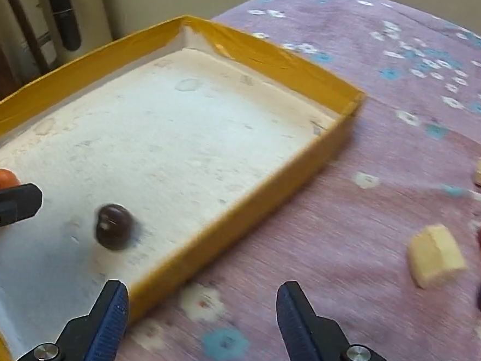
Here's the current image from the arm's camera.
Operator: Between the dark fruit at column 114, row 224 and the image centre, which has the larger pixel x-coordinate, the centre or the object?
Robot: the centre
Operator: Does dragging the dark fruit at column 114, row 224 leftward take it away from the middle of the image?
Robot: yes
